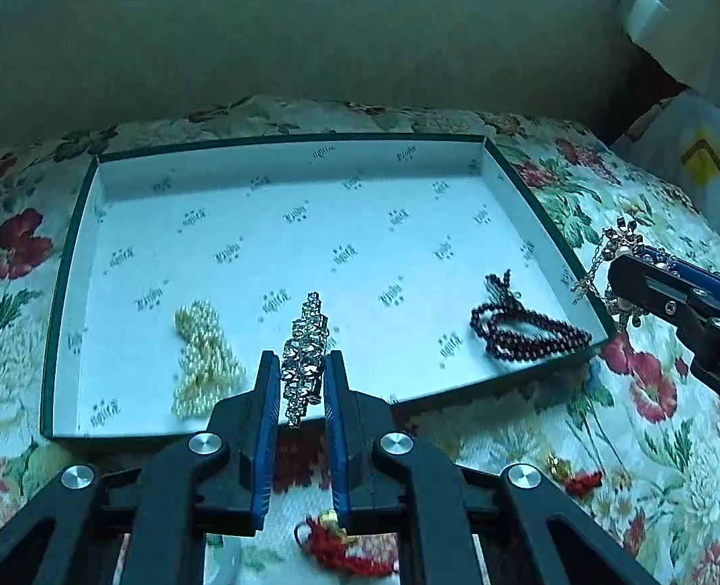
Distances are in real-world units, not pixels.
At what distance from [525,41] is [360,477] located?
62.2 cm

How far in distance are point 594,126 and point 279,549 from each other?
83.1 cm

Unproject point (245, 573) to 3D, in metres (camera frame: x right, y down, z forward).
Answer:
(-0.047, 0.133, 0.156)

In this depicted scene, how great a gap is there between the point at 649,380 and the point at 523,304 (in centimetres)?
13.1

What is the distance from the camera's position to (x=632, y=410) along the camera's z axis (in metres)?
0.245

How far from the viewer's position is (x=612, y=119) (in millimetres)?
674

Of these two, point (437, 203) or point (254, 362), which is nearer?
point (254, 362)

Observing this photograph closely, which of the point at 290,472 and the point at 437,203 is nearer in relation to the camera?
the point at 290,472

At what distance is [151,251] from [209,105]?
238 mm

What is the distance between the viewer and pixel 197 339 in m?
0.206

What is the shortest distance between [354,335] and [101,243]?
0.184 meters

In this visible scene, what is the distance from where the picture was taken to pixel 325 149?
0.312 metres

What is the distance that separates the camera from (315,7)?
1.207 feet

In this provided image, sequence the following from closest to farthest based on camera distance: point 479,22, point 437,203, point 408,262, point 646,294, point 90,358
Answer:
point 646,294 → point 90,358 → point 408,262 → point 437,203 → point 479,22

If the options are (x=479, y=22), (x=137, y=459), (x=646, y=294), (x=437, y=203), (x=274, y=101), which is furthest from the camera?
(x=479, y=22)

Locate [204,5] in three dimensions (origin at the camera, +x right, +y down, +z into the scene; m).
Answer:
(-0.148, -0.290, 0.322)

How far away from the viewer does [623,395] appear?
0.251 m

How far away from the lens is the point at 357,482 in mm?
71

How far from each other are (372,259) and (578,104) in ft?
1.954

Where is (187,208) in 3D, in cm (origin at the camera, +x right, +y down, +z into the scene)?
(-12.5, -6.1, 27.8)

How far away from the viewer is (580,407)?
24.1 cm

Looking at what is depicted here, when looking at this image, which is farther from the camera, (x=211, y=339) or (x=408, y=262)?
(x=408, y=262)

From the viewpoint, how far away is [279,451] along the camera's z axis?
0.196m
